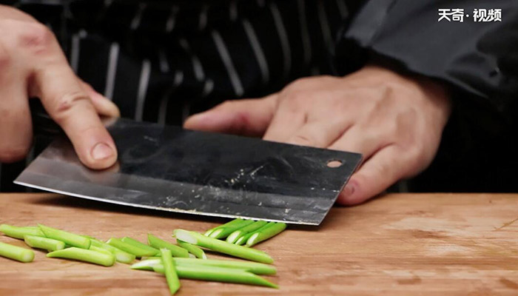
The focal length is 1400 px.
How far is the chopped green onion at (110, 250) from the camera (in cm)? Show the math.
Edge pixels: (90, 239), (135, 259)
Actual span: about 2.6 cm
Apparent span = sqrt((135 - 90)^2 + (259 - 239)^2) = 49 px
Depth = focal length * actual span / apparent span = 1400 * 2.6 / 49 = 74.3 cm
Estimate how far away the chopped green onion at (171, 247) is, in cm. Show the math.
Edge pixels: (147, 238), (189, 257)
Actual span: about 2.5 cm
Apparent span = sqrt((189 - 147)^2 + (257 - 238)^2) = 46 px
Depth = focal length * actual span / apparent span = 1400 * 2.5 / 46 = 76.1 cm
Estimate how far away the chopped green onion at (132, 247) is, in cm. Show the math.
Edge pixels: (107, 241), (155, 255)
Actual span: about 2.7 cm
Apparent span = sqrt((155 - 107)^2 + (255 - 241)^2) = 50 px
Depth = focal length * actual span / apparent span = 1400 * 2.7 / 50 = 75.6 cm
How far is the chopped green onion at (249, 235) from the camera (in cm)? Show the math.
Edge pixels: (237, 244), (270, 222)
Actual span: about 2.2 cm
Apparent span = sqrt((270 - 237)^2 + (244 - 222)^2) = 40 px
Depth = focal length * actual span / apparent span = 1400 * 2.2 / 40 = 77.0 cm
